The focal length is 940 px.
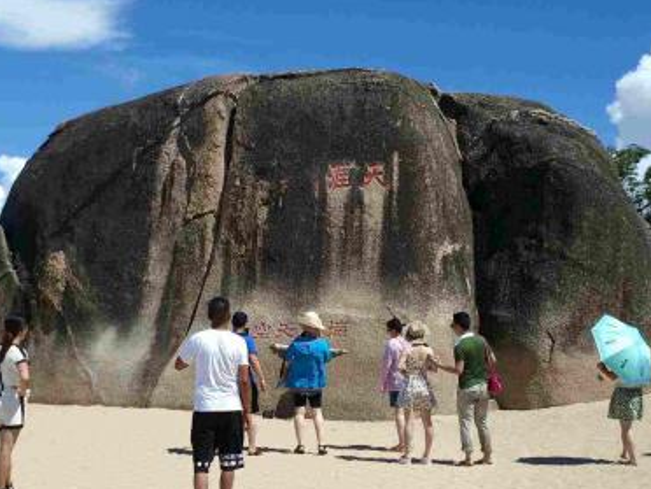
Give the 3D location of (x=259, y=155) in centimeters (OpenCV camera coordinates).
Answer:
(-98, -133, 1398)

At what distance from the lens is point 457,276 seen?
1333cm

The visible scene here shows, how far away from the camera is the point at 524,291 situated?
43.5 ft

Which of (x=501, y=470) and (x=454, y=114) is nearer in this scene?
(x=501, y=470)

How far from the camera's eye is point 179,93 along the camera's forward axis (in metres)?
14.6

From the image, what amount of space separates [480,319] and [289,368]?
4.59 metres

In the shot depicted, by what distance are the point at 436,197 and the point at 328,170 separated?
1593mm

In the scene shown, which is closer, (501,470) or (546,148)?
(501,470)

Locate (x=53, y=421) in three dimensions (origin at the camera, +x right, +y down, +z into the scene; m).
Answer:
(-3.48, 2.26, 11.74)

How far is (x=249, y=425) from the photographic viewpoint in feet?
29.8

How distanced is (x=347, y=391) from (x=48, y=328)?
4.81 metres

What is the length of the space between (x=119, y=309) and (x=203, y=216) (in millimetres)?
1869

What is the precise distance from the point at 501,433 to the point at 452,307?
223 cm

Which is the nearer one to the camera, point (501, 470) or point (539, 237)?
point (501, 470)

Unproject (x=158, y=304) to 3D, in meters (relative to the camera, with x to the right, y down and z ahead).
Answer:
(-2.47, 0.88, 13.70)

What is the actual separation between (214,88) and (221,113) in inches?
17.2

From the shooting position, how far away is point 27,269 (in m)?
14.7

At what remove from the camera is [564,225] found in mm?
13412

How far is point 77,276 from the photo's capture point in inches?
557

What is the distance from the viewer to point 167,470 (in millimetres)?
8777

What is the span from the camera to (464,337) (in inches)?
368
